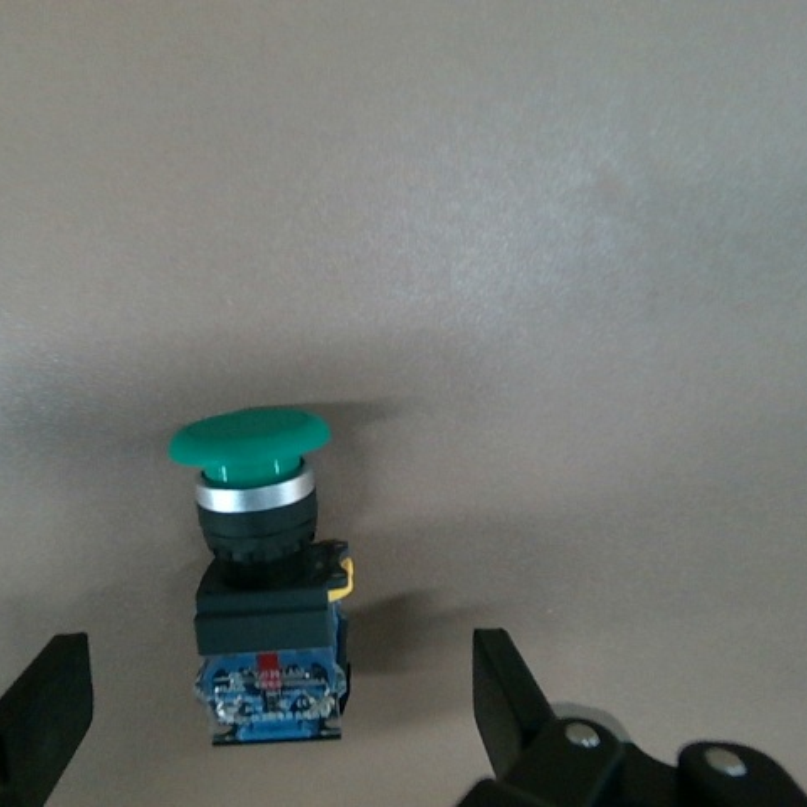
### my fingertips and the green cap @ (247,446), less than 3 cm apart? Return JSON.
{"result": false}

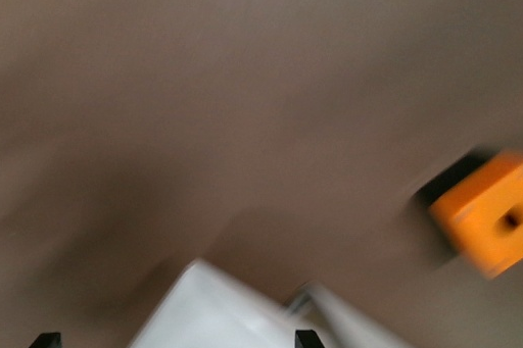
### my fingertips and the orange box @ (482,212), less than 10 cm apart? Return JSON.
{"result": false}

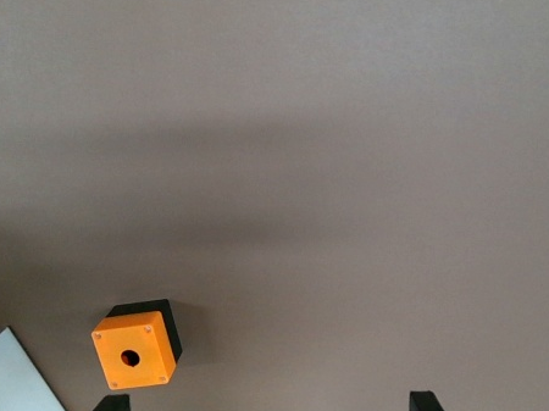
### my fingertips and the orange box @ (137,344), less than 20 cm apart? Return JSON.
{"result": false}

